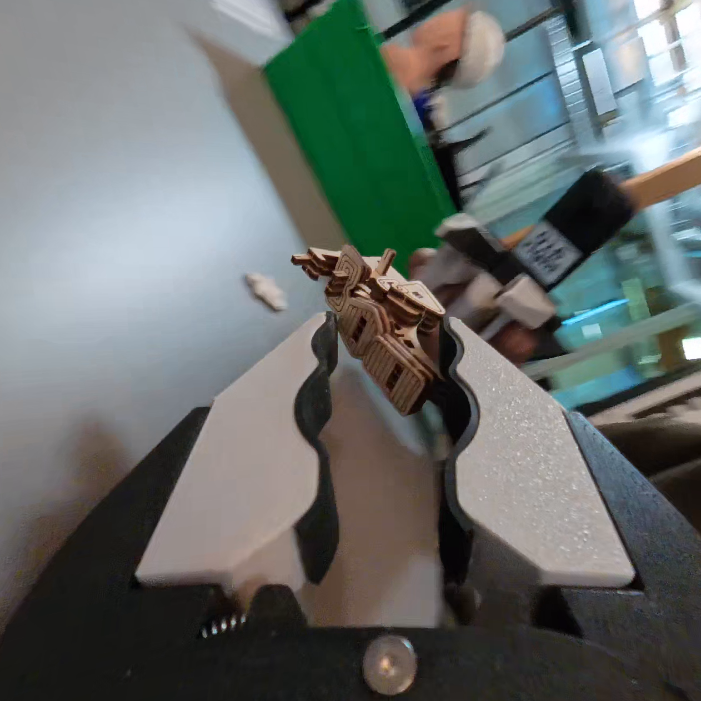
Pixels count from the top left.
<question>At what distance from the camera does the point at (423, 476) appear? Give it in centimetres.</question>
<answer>37.5</answer>
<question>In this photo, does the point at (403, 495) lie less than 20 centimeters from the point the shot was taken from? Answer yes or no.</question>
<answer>no</answer>
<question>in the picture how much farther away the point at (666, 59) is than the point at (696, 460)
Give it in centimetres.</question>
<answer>312.8</answer>
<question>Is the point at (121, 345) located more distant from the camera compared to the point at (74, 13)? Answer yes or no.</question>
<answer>no</answer>
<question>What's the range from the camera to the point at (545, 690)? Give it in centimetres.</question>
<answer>4.5</answer>
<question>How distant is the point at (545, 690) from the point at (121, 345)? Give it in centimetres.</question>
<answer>14.0</answer>
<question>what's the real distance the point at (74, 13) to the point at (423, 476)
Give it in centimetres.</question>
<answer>34.9</answer>
